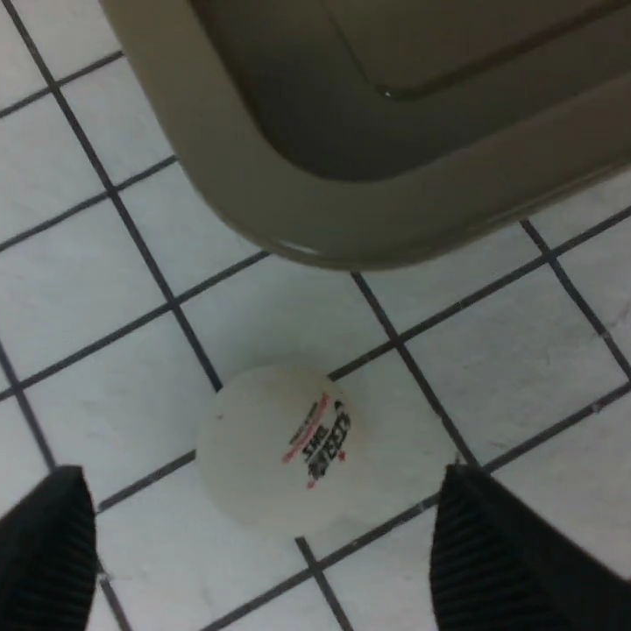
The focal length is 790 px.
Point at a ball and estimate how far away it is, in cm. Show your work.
Pixel: (281, 435)
Edges: (199, 433), (364, 464)
Size in pixels = sqrt((364 - 199)**2 + (464 - 433)**2) = 168 px
Real size ~ 3.9 cm
Depth = focal length * real size / size in pixels = 790 * 3.9 / 168 = 18.3 cm
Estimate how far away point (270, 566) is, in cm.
20.1
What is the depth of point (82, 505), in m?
0.105
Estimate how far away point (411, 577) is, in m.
0.199
